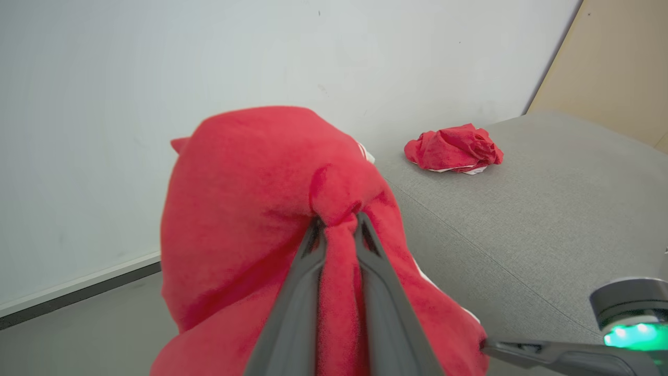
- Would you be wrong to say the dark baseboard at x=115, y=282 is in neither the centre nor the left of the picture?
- yes
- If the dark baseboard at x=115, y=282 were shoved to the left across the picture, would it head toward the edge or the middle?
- the edge
